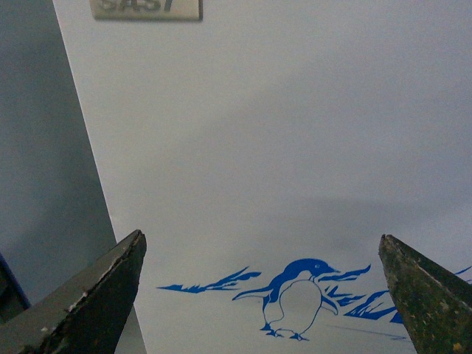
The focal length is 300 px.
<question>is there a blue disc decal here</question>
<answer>no</answer>
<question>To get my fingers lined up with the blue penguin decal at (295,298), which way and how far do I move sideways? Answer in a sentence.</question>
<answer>The lateral move that lines the hand up with the blue penguin decal at (295,298) is 5.1 cm to the right.</answer>
